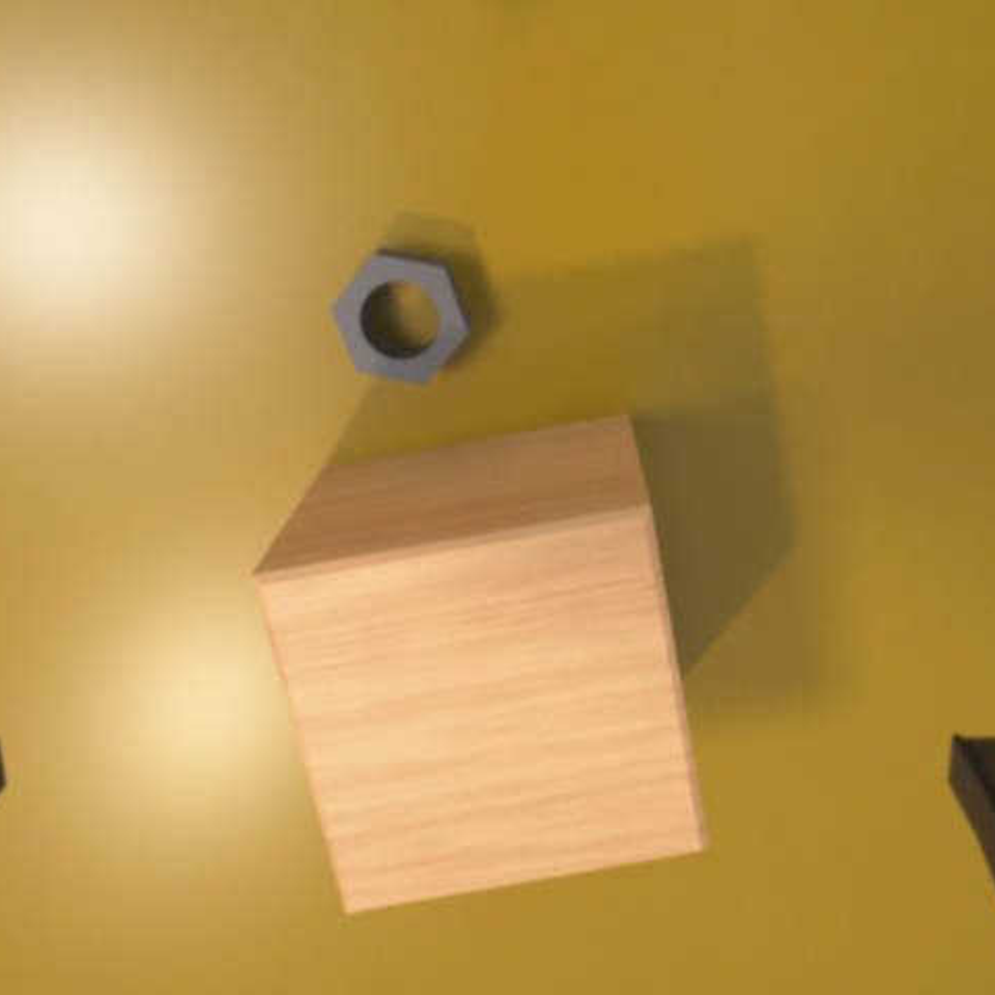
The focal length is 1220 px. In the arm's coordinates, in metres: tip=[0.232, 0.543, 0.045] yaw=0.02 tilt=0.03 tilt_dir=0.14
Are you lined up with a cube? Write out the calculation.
Cube: pixel (484, 666)
Spot straight below the gripper: (519, 425)
Error right in the picture ≈ -0.003 m
Error up in the picture ≈ -0.020 m
Picture right, in the arm's axes = (cos(yaw), sin(yaw)) = (cos(0.02), sin(0.02)) = (1.000, 0.020)
Picture up, in the arm's axes = (-sin(yaw), cos(yaw)) = (-0.020, 1.000)
Move = error right × picture right + error up × picture up = -0.003 × (1.000, 0.020) + (-0.020) × (-0.020, 1.000) = (-0.003, -0.020) m
Goal = tip + move = (0.232, 0.543) + (-0.003, -0.020) = (0.229, 0.523) m
Length of the move = √((-0.003)² + (-0.020)²) = 0.02022 m
Lined up (within 0.02 m)? 0.02022 ≥ 0.02, so no
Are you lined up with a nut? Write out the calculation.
Nut: pixel (390, 355)
Spot straight below the gripper: (519, 425)
Error right in the picture ≈ -0.020 m
Error up in the picture ≈ 0.014 m
Picture right, in the arm's axes = (cos(yaw), sin(yaw)) = (cos(0.02), sin(0.02)) = (1.000, 0.020)
Picture up, in the arm's axes = (-sin(yaw), cos(yaw)) = (-0.020, 1.000)
Move = error right × picture right + error up × picture up = -0.020 × (1.000, 0.020) + 0.014 × (-0.020, 1.000) = (-0.020, 0.014) m
Goal = tip + move = (0.232, 0.543) + (-0.020, 0.014) = (0.212, 0.557) m
Length of the move = √((-0.020)² + 0.014²) = 0.024 m
Lined up (within 0.02 m)? 0.024 ≥ 0.02, so no
